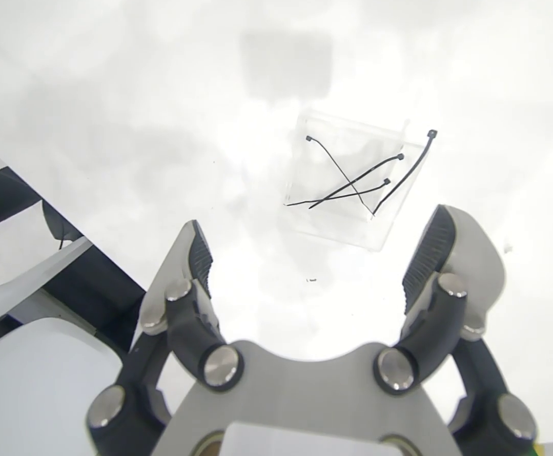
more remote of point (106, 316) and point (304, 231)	point (106, 316)
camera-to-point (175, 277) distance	10 cm
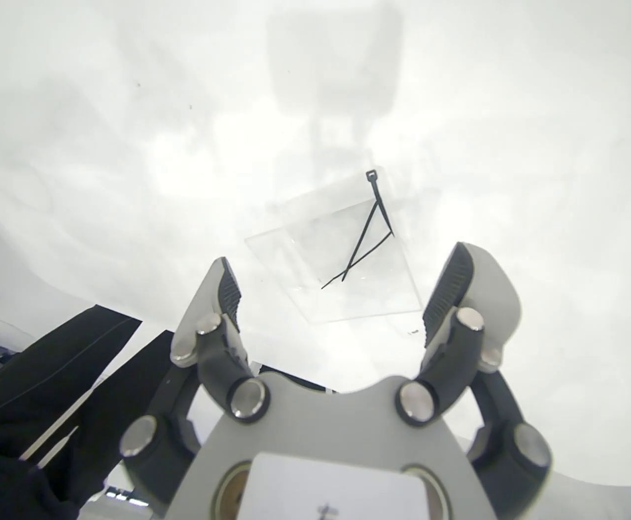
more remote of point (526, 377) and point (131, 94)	point (526, 377)
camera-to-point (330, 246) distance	18 cm
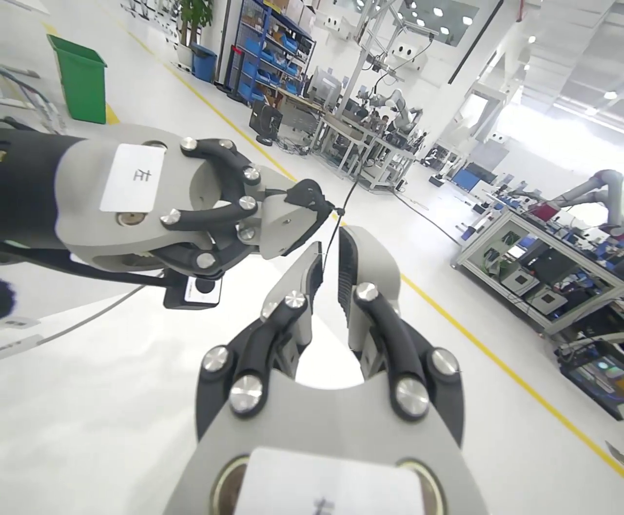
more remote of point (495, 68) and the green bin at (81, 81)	point (495, 68)
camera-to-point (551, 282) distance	237 cm
